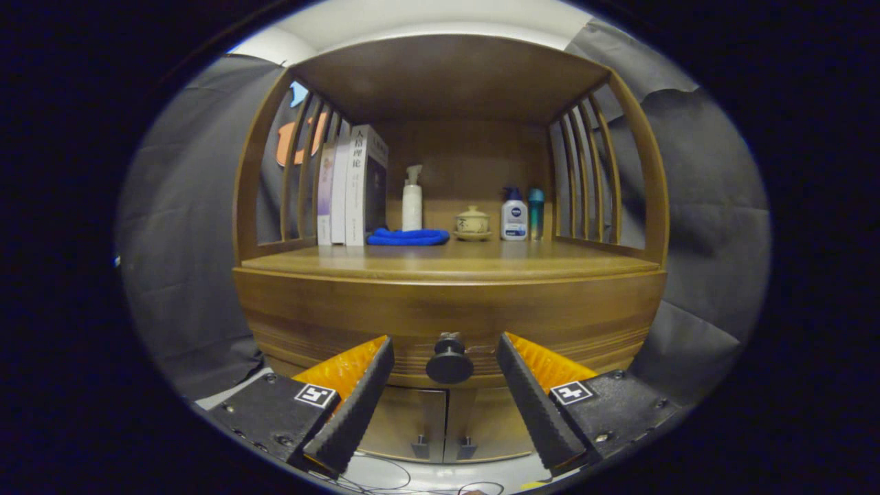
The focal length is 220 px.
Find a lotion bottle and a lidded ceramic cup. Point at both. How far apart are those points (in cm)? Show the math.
Lotion bottle: at (513, 214), depth ≈ 47.9 cm
Lidded ceramic cup: at (472, 223), depth ≈ 44.5 cm
Offset in the image plane ≈ 10.3 cm
Depth offset = 47.9 - 44.5 = 3.4 cm
Total distance = √(offset in the image plane² + depth offset²) = √(10.3² + 3.4²) = 10.8 cm
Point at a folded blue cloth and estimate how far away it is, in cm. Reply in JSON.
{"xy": [407, 237], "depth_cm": 38.3}
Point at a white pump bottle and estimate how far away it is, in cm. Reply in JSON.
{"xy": [412, 199], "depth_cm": 46.4}
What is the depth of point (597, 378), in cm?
6.4
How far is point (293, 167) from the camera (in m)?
0.282
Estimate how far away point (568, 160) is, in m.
0.394
